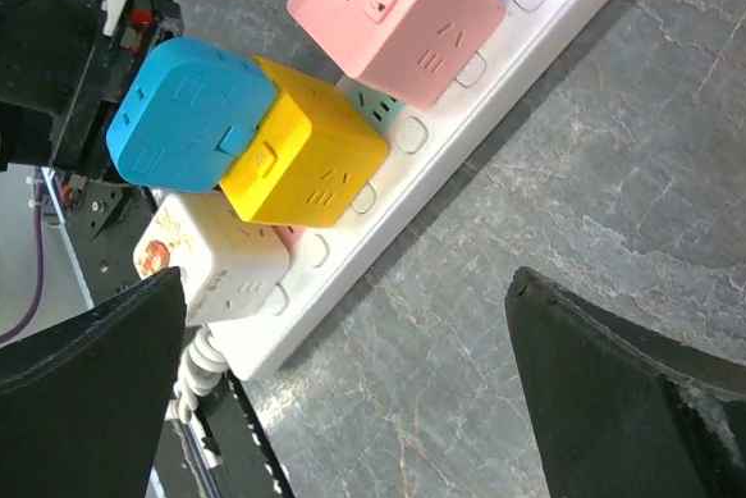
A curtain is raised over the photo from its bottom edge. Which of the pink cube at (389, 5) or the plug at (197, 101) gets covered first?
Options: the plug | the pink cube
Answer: the plug
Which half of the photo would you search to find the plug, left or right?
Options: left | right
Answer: left
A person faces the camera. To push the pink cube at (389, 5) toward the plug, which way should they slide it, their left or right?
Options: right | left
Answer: right
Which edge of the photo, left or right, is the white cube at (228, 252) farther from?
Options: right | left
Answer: right
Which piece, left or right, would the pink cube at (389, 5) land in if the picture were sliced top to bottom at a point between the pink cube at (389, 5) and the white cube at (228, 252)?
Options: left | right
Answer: right
